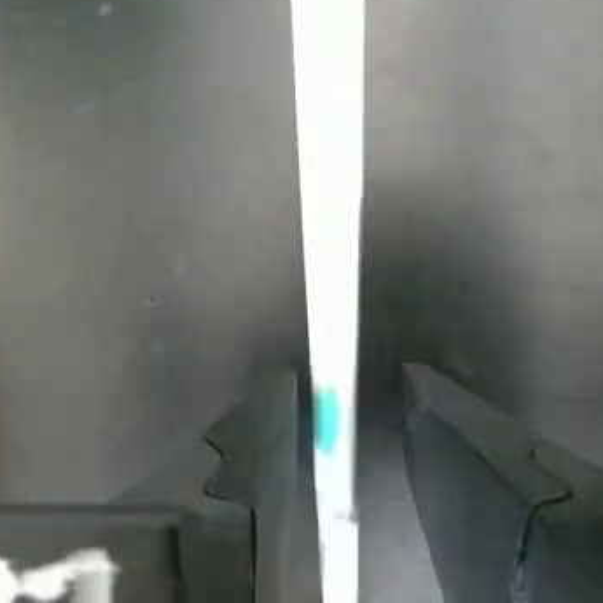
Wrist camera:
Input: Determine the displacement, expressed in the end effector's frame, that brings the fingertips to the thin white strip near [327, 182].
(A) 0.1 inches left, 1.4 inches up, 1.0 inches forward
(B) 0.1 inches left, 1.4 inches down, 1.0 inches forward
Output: A
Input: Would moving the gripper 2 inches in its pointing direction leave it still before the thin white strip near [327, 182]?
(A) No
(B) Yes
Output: A
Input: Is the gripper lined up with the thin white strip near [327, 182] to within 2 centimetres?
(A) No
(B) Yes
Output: A
